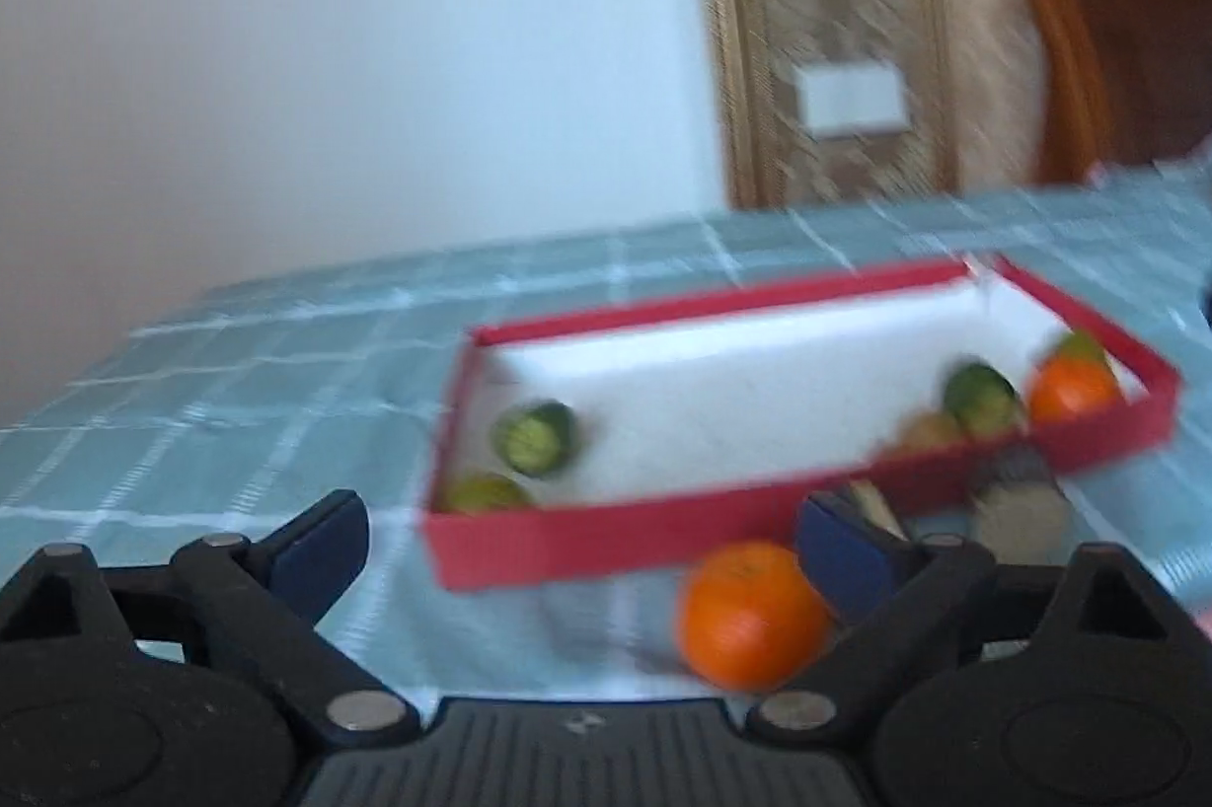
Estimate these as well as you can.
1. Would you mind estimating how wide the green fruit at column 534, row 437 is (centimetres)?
Approximately 3.6 centimetres.
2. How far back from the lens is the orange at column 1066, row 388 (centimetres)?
Maybe 25.4 centimetres.
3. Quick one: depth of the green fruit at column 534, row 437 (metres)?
The green fruit at column 534, row 437 sits about 0.300 metres away.
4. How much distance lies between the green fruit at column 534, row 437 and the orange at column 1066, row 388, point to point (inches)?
Roughly 8.8 inches.
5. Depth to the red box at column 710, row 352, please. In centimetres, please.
Depth: 40.6 centimetres.
